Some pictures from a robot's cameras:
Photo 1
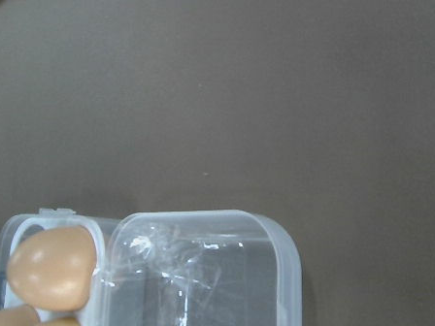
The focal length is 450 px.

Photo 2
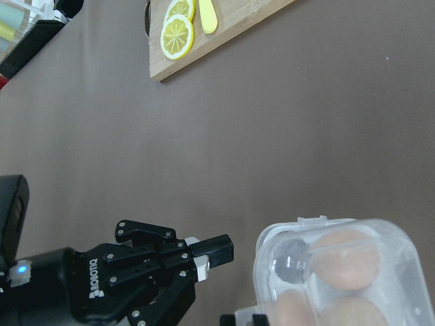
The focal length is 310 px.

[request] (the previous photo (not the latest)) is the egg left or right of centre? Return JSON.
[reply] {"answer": "left"}
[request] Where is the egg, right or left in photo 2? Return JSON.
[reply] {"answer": "right"}
